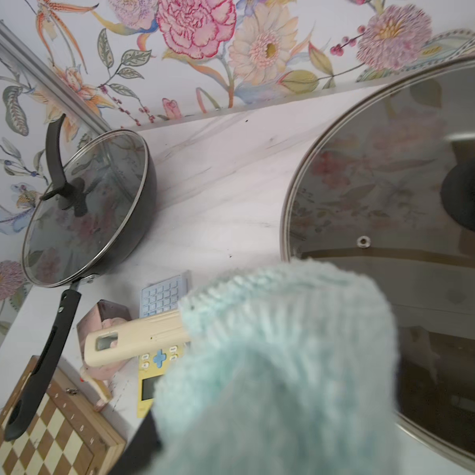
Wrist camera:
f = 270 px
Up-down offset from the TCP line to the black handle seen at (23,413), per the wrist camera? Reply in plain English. Looks like 20.3 centimetres down.
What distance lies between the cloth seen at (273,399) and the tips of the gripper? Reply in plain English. About 3.0 centimetres straight-line.
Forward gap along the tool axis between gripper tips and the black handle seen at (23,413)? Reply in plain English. That'd be 10.6 centimetres.
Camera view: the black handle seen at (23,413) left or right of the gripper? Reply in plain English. Left, as far as I can tell.
